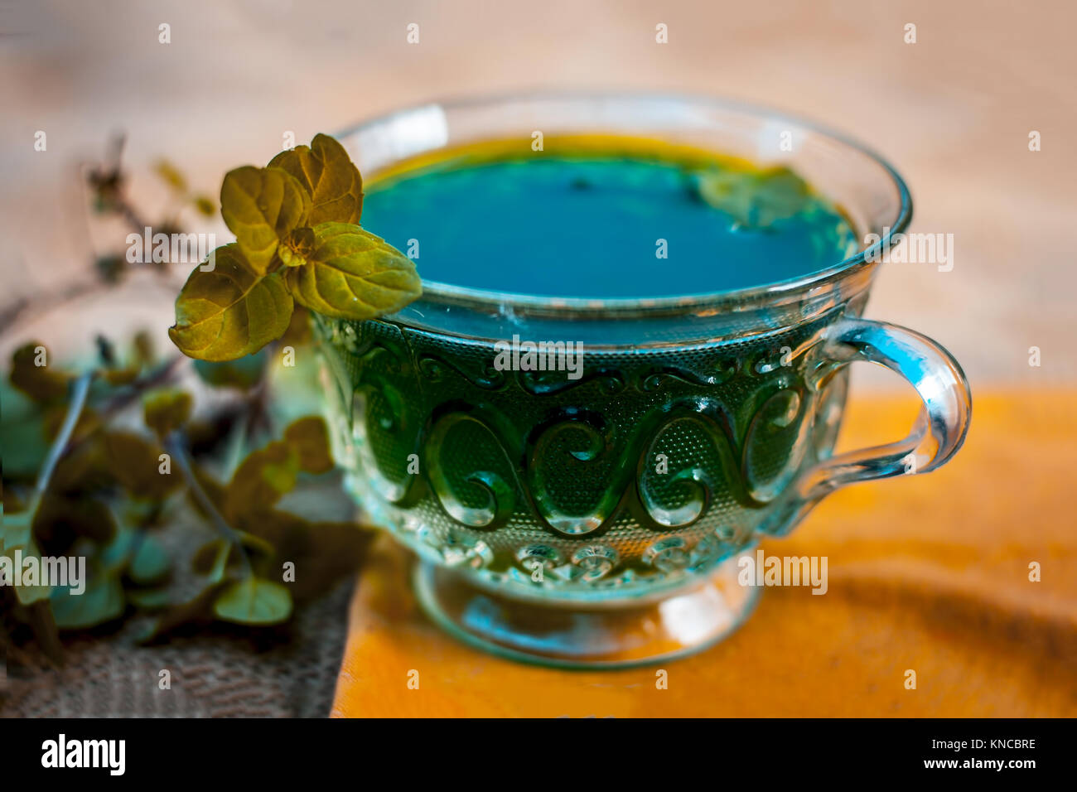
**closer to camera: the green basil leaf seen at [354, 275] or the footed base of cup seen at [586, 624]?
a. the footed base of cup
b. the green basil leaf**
b. the green basil leaf

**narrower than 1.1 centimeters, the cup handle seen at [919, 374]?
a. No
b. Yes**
a. No

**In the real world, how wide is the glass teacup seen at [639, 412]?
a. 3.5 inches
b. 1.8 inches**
a. 3.5 inches

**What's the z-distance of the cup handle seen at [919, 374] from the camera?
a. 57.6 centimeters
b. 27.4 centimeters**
b. 27.4 centimeters

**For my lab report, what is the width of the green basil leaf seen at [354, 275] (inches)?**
0.5 inches

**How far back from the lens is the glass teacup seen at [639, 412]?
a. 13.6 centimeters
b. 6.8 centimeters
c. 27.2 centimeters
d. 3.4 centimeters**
c. 27.2 centimeters

